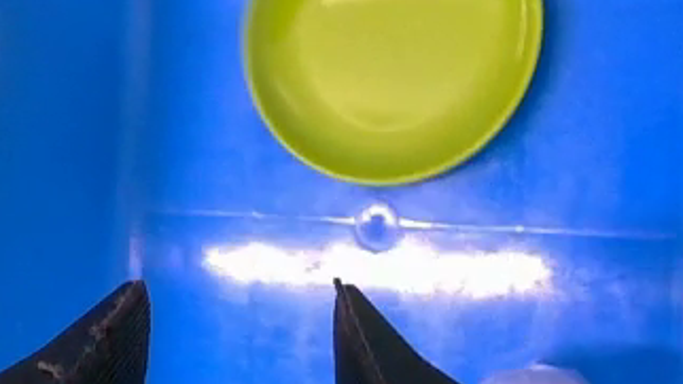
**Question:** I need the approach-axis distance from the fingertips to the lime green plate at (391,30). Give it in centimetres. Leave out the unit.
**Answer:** 24.8

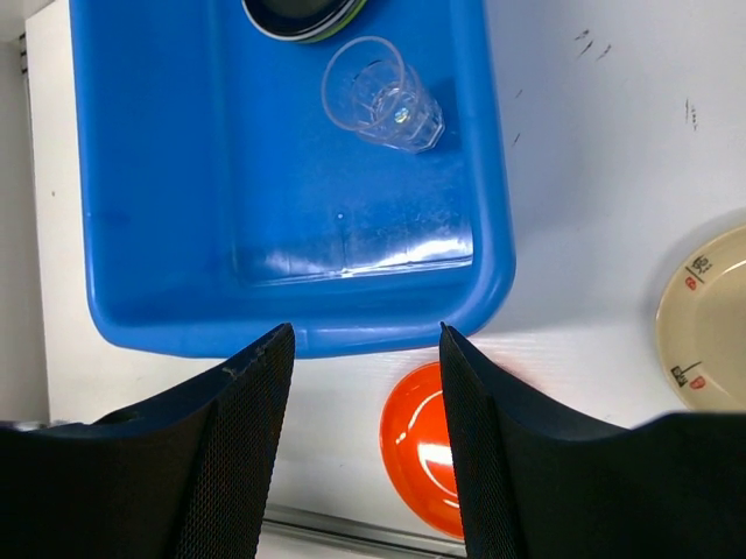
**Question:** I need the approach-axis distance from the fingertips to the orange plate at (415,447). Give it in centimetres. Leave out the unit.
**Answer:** 6.4

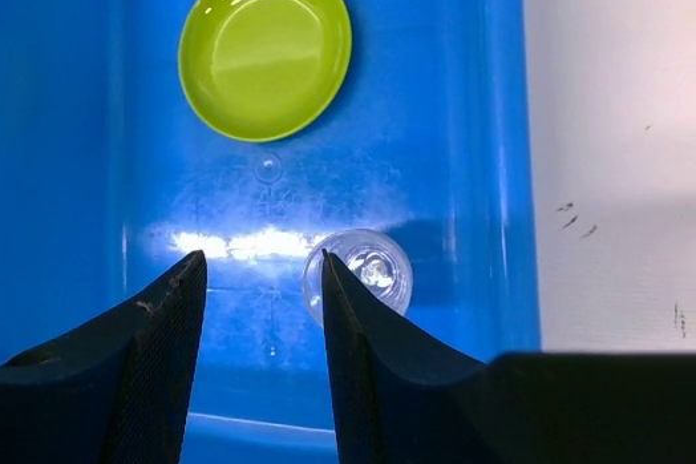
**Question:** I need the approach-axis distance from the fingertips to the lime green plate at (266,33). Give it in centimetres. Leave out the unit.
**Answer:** 30.3

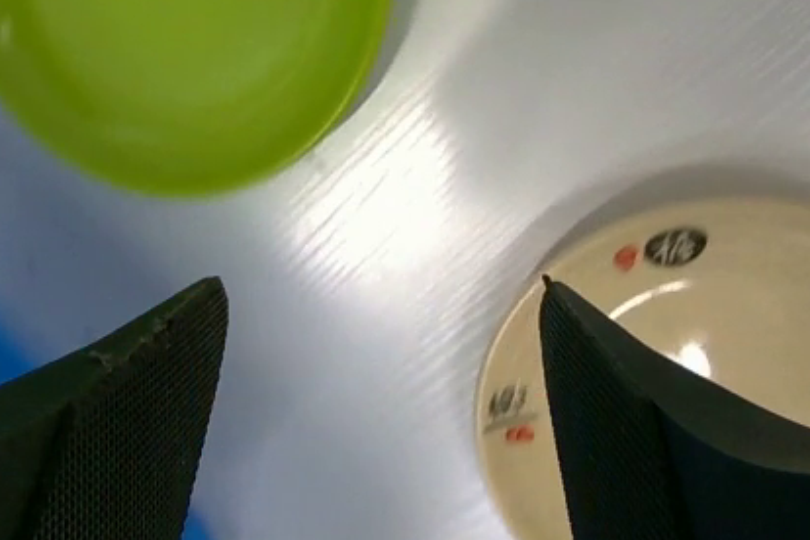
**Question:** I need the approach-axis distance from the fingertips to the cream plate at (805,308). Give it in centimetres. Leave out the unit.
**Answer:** 3.8

